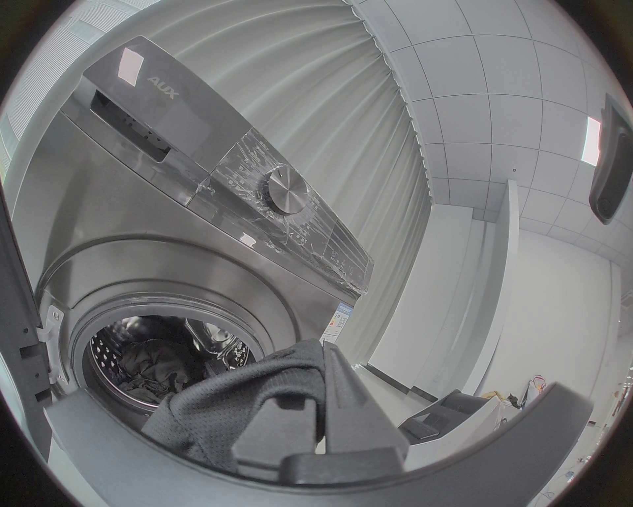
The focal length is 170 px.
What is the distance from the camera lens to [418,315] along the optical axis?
203.2 centimetres

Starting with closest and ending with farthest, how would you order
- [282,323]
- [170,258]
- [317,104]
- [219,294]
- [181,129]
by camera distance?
1. [181,129]
2. [170,258]
3. [219,294]
4. [282,323]
5. [317,104]

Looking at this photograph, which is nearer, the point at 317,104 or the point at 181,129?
the point at 181,129

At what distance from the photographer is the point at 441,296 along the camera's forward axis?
76.61 inches

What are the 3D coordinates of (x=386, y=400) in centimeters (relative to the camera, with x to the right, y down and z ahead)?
(72.8, 151.9, 132.5)

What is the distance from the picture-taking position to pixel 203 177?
137 mm

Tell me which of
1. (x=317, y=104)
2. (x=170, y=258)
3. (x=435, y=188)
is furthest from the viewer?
(x=435, y=188)

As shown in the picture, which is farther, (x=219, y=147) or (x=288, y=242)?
(x=288, y=242)

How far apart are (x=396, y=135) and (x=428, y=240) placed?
1694mm

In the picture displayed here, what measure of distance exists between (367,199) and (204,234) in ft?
3.979

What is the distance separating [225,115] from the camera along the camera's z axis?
0.138 meters

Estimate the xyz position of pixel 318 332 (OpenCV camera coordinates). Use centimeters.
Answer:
(0.5, 15.3, 31.1)

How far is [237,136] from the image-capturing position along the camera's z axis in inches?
6.02

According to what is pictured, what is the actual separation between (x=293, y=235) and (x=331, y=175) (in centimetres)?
82.0

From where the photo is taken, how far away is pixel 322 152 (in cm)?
83.7

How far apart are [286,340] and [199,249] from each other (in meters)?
0.205

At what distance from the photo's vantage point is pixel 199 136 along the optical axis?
124 millimetres

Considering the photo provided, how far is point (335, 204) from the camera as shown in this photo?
99.1 centimetres

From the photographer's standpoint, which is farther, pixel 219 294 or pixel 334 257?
pixel 334 257

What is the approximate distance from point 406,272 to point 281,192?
2.433 m

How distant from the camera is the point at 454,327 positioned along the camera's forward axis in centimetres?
171.7

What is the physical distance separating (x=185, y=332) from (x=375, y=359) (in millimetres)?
2430

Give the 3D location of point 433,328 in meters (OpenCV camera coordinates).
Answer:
(1.534, 0.992, 1.852)
